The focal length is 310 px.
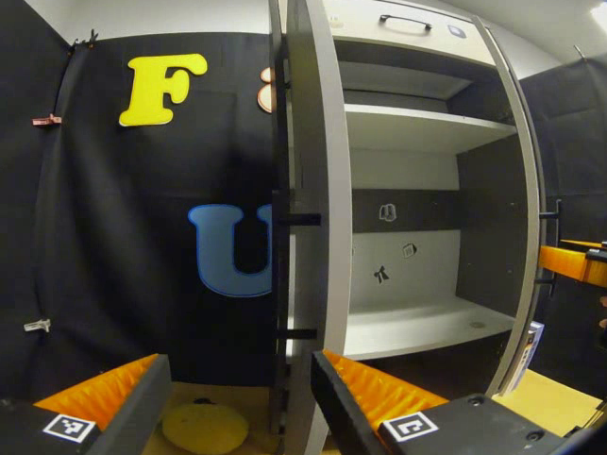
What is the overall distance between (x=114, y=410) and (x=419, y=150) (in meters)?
0.823

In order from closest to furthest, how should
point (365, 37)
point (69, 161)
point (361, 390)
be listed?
point (361, 390) < point (365, 37) < point (69, 161)

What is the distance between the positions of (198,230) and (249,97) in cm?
50.1

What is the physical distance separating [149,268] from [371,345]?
66.5 centimetres

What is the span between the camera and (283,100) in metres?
0.424

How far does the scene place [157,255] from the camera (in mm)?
813

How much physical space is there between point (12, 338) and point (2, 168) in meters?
0.537

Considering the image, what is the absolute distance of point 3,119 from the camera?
1.422 ft

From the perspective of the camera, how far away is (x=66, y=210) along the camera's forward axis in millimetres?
712

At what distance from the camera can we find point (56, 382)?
0.625 m

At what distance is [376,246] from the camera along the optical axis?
0.748 metres

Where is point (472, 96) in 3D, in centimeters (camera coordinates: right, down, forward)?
(45.9, -36.3, 62.6)

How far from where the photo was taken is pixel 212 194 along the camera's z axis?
2.779 feet

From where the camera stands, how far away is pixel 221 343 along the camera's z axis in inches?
34.20

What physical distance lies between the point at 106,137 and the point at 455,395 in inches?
50.28

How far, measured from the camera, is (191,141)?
0.826m

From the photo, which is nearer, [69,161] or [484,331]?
[484,331]

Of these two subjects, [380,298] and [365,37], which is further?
[380,298]

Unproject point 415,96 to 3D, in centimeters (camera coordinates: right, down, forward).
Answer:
(33.5, -40.2, 73.9)

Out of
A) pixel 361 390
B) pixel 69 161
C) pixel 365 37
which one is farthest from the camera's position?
pixel 69 161

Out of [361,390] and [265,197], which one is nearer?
[361,390]

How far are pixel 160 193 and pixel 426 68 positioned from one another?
31.92 inches

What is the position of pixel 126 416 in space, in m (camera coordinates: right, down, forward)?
(-0.056, 0.078, 0.073)
